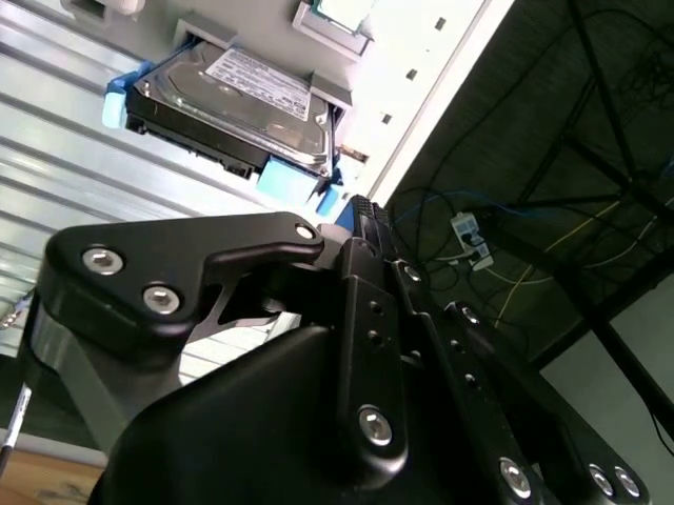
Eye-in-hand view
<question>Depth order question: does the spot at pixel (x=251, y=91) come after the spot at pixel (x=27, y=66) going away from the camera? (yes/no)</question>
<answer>no</answer>
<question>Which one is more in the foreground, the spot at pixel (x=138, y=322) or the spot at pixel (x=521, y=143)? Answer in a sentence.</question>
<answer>The spot at pixel (x=138, y=322) sits closer.</answer>
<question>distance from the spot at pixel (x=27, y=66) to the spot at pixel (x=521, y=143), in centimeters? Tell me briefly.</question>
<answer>roughly 120.8 centimeters</answer>
